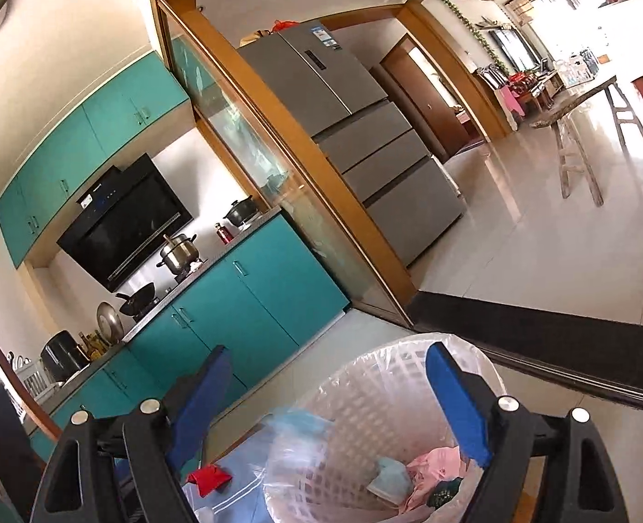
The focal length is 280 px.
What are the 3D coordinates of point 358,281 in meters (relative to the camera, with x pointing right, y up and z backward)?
(0.184, -0.099, -1.390)

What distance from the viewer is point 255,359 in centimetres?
159.4

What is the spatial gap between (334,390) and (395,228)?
1.41m

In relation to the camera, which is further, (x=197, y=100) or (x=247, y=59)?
(x=197, y=100)

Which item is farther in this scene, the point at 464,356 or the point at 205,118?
the point at 205,118

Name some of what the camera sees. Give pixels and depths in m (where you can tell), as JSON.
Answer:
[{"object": "wooden stool", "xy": [579, 158]}, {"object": "basket", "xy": [487, 369], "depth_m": 0.214}, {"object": "grey fridge", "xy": [381, 158], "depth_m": 1.638}]

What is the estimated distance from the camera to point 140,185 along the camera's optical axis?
5.119ft

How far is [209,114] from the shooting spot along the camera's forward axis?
1.57m

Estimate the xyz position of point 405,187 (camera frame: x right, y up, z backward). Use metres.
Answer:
(0.521, 0.463, -1.675)

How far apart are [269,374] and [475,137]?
4.18 meters

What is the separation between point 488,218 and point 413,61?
3.31m

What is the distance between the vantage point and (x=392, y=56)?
343.6 centimetres

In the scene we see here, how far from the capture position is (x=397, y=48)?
10.935ft

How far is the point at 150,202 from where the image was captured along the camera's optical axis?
1662 mm

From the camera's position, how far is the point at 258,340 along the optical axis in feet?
5.25

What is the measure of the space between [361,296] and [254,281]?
610 mm

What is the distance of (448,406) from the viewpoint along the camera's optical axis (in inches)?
3.34

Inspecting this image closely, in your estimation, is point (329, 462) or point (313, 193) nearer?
point (329, 462)
